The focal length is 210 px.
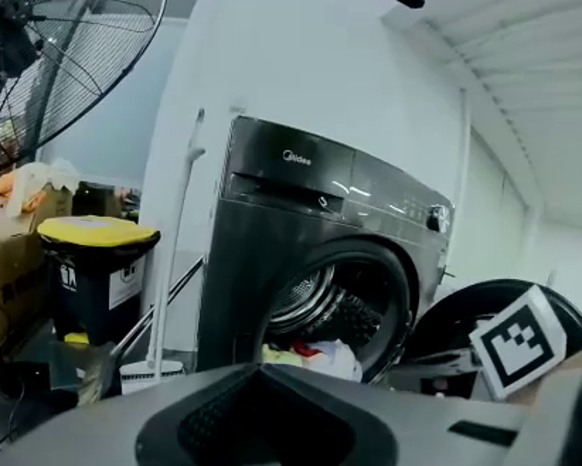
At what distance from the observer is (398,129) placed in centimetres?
131.2

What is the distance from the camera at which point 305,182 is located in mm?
332

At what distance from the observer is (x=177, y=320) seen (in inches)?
31.06

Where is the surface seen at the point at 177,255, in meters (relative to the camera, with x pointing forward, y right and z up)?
(0.764, -0.449, -0.086)

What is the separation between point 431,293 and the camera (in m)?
0.506

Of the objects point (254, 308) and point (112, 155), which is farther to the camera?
point (112, 155)

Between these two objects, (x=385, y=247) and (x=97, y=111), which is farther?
(x=97, y=111)

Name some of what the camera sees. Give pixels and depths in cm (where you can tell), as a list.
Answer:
- tall black pedestal fan (16, 34)
- yellow lid (97, 234): 51.4 cm

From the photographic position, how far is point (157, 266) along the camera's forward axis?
861 millimetres

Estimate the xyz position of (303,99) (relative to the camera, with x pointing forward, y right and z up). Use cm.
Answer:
(105.0, 8.4, 70.2)

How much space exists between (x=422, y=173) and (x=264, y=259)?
158.0 cm

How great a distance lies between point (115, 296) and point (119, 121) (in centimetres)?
106.8

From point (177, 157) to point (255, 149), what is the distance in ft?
2.461

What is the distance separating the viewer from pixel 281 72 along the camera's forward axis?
983mm

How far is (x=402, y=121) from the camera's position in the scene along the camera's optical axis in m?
1.318

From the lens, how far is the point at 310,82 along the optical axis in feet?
3.441

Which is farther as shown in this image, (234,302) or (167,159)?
(167,159)

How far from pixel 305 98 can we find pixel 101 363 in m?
1.456
